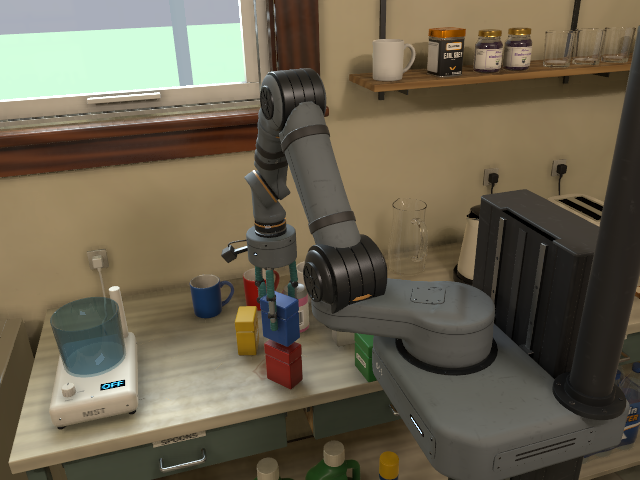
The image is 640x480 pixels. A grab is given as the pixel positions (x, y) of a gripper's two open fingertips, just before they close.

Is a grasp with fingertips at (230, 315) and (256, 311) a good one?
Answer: No

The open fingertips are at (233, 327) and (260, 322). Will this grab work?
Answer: Yes

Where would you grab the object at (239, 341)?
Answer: [[233, 324], [261, 324]]

